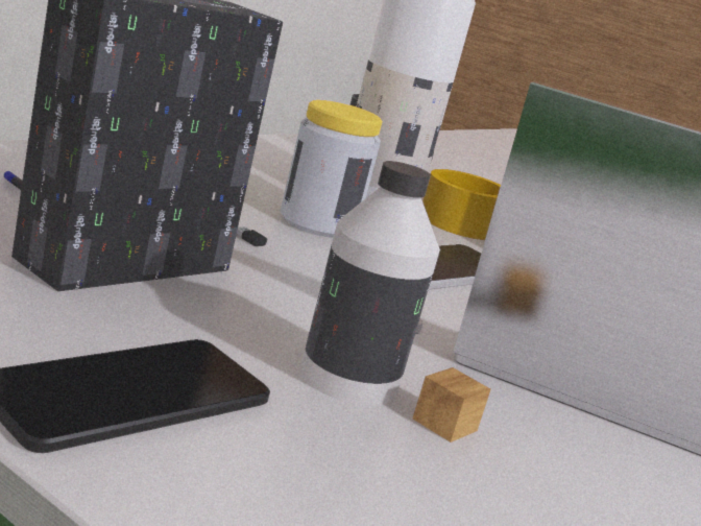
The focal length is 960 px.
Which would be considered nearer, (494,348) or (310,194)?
(494,348)

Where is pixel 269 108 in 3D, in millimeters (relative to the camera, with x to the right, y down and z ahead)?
(-143, -273, 1702)

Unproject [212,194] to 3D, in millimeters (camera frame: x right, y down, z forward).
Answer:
(-102, -50, 711)

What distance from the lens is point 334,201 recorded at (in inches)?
34.78

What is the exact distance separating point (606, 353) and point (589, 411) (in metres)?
0.047

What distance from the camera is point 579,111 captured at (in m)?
0.600

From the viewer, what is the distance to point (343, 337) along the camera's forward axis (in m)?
0.587

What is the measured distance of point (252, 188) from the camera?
0.993 meters

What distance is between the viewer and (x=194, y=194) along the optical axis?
0.699 metres

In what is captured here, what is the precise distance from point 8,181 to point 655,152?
53.2 cm

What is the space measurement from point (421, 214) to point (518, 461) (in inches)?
6.31

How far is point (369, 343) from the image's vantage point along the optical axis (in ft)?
1.920

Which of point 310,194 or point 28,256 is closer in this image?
point 28,256

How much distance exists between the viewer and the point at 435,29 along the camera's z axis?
0.907m

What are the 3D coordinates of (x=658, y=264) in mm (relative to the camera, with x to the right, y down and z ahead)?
(198, 1, 614)

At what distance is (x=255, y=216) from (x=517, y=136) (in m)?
0.349

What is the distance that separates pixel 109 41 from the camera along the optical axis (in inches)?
23.47

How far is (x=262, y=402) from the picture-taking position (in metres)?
0.564

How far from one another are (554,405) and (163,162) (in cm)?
31.9

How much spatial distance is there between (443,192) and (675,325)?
0.425 m
